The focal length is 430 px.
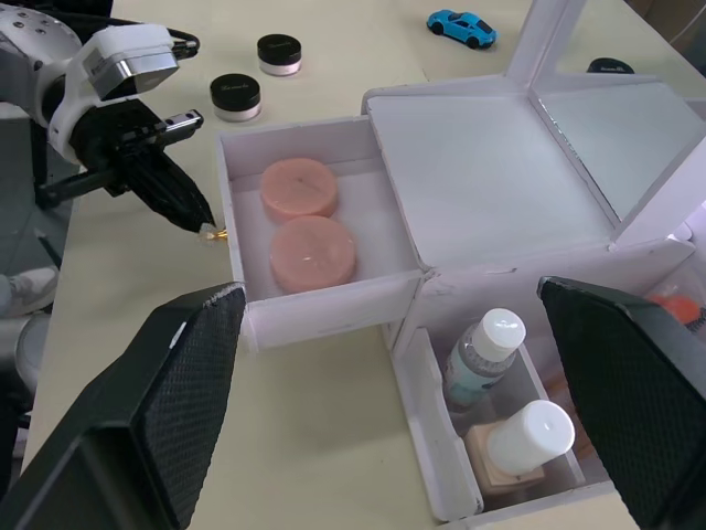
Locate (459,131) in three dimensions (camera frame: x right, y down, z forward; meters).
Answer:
(0.076, -0.090, 0.303)

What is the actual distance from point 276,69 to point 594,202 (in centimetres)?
38.2

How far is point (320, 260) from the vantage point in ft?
0.87

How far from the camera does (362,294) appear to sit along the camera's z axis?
0.764 feet

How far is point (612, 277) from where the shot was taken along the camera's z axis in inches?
10.70

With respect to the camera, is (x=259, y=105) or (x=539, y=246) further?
(x=259, y=105)

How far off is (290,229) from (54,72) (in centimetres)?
18.4

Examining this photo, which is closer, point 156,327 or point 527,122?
point 156,327

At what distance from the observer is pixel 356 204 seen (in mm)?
311

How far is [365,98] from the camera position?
315mm

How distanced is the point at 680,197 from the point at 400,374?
0.20m

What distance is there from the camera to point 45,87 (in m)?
0.28

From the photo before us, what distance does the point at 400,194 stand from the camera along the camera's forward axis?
261mm

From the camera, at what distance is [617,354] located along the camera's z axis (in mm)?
74

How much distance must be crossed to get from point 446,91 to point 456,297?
0.549 feet

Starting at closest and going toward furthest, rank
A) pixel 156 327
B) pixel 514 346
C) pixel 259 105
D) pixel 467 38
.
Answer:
pixel 156 327 → pixel 514 346 → pixel 259 105 → pixel 467 38

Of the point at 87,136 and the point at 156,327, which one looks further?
the point at 87,136

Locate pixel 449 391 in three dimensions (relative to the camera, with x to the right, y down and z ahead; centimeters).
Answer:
(6.0, 8.0, 26.5)

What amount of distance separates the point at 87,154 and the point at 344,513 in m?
0.28

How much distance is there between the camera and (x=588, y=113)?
316mm

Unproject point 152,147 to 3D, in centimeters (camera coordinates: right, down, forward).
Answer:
(-13.5, -7.7, 29.2)

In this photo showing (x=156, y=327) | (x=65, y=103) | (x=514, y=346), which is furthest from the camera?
(x=65, y=103)

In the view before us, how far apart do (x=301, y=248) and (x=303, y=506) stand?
15.8 cm
